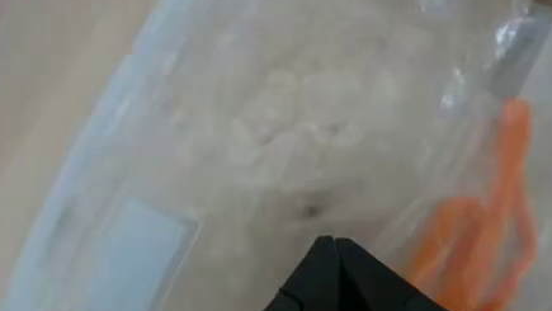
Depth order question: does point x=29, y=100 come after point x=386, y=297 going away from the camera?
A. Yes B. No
A
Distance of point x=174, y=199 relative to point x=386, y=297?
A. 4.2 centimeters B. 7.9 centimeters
B
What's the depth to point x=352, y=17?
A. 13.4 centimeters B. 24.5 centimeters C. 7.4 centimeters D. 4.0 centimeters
A
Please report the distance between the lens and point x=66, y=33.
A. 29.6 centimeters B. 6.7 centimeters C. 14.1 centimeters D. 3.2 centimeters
C
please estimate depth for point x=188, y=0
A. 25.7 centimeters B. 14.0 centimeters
B
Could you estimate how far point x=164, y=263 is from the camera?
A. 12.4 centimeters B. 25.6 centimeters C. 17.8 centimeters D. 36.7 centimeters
A
